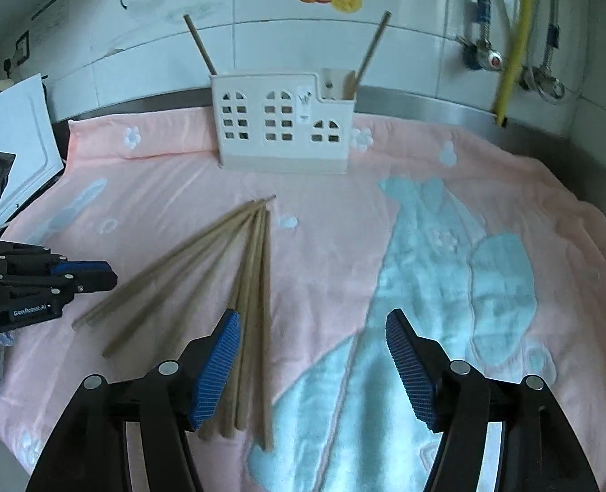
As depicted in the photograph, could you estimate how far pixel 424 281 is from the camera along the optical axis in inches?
9.00

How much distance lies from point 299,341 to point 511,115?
50.1cm

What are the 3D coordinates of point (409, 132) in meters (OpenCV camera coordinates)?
(0.163, -0.175, 0.381)

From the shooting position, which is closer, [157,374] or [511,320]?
[157,374]

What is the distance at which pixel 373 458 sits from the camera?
124 mm

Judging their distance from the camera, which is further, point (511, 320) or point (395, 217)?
point (395, 217)

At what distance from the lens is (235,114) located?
0.34m

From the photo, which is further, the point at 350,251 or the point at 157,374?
the point at 350,251

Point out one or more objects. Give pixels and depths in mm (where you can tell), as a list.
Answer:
- white board (6, 135)
- white utensil holder (285, 126): 339 mm
- yellow hose (524, 20)

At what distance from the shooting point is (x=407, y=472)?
0.373ft

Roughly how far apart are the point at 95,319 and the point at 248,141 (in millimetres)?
291

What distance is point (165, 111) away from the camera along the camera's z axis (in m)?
0.40

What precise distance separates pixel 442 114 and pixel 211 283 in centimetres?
40.5

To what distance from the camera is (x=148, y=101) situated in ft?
1.32

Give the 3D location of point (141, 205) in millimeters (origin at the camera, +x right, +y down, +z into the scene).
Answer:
(-214, -53, 322)

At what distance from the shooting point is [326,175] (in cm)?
37.7

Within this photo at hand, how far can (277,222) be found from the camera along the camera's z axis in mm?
294

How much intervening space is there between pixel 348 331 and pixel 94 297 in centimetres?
23.3
